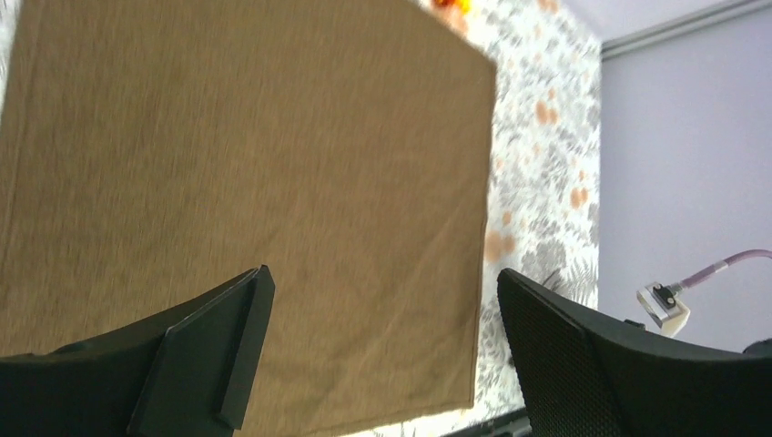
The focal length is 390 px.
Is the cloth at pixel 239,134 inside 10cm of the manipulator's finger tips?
no

